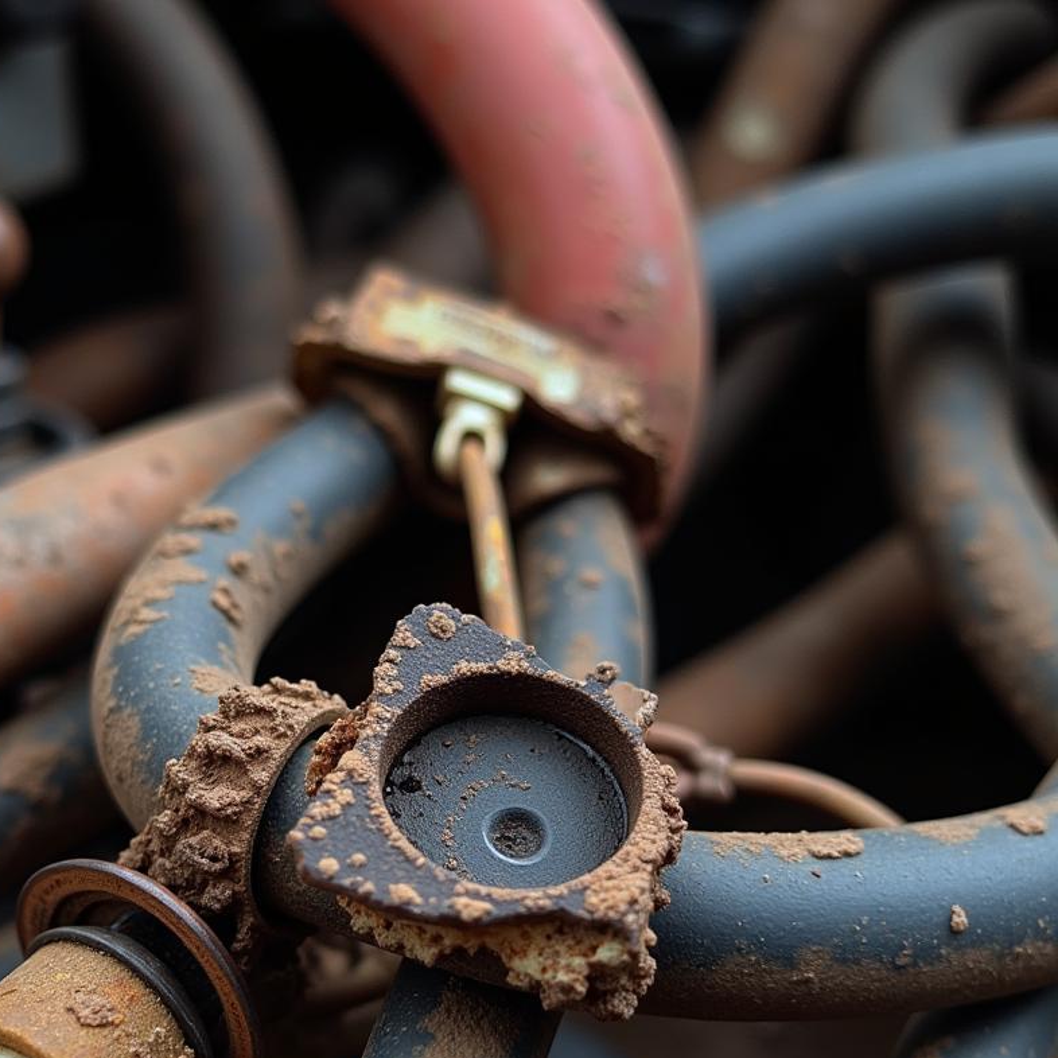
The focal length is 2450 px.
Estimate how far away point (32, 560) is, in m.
0.39
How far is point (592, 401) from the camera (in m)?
0.40
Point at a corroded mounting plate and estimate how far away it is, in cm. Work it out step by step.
Position in the image: (438, 889)
Opposite edges: (372, 695), (649, 980)
Span in the image = sqrt((649 - 372)^2 + (980 - 695)^2) = 397 px
Actual span: about 4.7 cm
Distance = focal length * actual span / span in the image = 2450 * 4.7 / 397 = 29.0 cm
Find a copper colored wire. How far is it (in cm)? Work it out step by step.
Position in the image: (490, 540)
Opposite edges: (470, 436), (508, 636)
Span in the image = sqrt((508 - 470)^2 + (636 - 436)^2) = 204 px
Actual span: about 3.1 cm
Distance = focal length * actual span / span in the image = 2450 * 3.1 / 204 = 37.2 cm
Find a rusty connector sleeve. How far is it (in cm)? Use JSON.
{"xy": [90, 1051], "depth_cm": 29.6}
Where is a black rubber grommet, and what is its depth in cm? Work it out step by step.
Position in the image: (151, 980)
Opposite edges: (70, 924), (214, 1051)
Span in the image = sqrt((214 - 70)^2 + (1051 - 924)^2) = 192 px
Actual span: about 2.4 cm
Distance = focal length * actual span / span in the image = 2450 * 2.4 / 192 = 30.6 cm
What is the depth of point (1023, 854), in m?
0.32
